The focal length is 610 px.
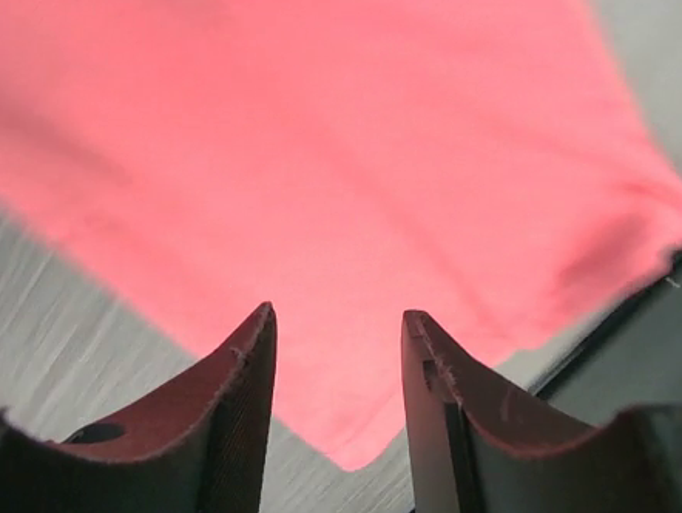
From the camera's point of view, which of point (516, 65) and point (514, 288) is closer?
point (516, 65)

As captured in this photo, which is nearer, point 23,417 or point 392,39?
point 392,39

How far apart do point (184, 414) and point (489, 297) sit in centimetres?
24.9

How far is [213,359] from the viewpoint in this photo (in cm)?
10.9

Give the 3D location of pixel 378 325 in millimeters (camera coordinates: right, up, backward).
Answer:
(19, -35, -311)

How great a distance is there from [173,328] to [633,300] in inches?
9.70

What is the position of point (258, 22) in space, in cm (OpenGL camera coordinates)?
(-3.1, 8.9, -22.8)

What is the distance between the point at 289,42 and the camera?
0.23 meters

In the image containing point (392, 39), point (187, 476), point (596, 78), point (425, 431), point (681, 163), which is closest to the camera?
point (187, 476)

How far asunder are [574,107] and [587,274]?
0.09m

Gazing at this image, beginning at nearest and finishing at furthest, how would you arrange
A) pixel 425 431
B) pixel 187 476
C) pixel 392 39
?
pixel 187 476 < pixel 425 431 < pixel 392 39

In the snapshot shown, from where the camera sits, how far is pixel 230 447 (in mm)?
89

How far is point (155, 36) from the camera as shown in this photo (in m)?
0.22

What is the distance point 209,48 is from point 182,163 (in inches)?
1.89

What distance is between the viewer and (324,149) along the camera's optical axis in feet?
0.85

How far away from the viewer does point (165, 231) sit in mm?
265

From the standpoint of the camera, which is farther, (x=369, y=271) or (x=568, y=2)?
(x=369, y=271)

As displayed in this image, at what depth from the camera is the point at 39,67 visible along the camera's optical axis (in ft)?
0.73

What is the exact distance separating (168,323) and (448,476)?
227 millimetres

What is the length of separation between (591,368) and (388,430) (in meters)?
0.12

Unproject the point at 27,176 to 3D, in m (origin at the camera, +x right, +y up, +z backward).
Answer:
(-0.125, 0.032, -0.243)

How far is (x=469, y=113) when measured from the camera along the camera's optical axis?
26.1cm

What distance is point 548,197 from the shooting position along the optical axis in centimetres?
28.9
